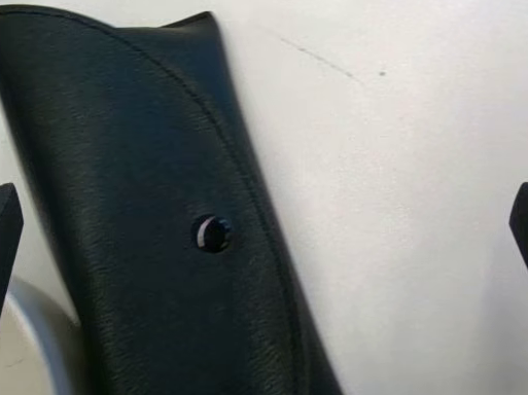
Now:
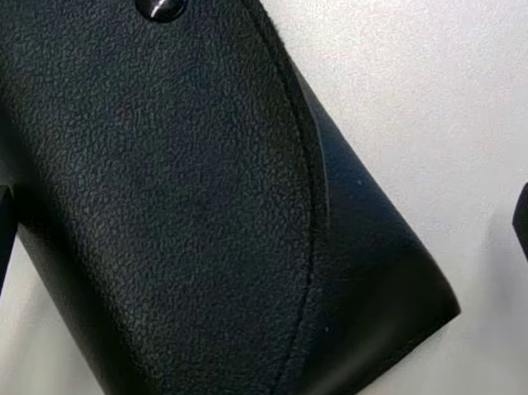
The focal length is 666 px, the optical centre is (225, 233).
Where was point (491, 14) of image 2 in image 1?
[363, 268]
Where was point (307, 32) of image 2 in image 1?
hidden
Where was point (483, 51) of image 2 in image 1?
[359, 299]
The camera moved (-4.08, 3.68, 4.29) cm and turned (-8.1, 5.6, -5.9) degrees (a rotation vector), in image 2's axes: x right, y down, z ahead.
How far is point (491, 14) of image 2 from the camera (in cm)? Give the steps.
Same point in image 1: (363, 268)
Lens distortion: small
With the camera's turn undone = (363, 268) rotated by (8.1, -5.6, 5.9) degrees = (297, 184)
Shift in x = 297 − 491 = -194 px
Pixels from centre = 297 − 225 = 72 px
Depth = (focal length × move right − pixels from centre × move ahead) / shift = (666 × (-4.08) − 72 × 4.29) / (-194) = (-2717.28 − 308.88) / (-194) = -3026.16 / (-194) = 15.6 cm
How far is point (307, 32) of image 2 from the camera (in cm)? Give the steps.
Same point in image 1: hidden, so can't triangulate
Depth by eye ≈ 16.0 cm
